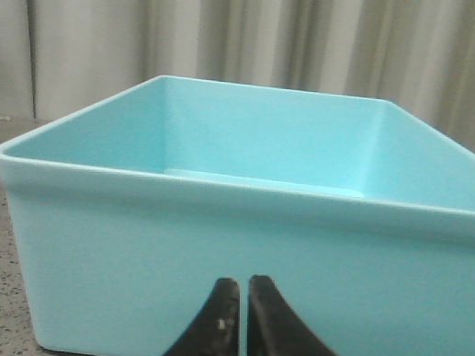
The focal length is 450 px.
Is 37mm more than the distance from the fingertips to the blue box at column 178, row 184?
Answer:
no
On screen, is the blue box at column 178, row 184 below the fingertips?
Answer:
no
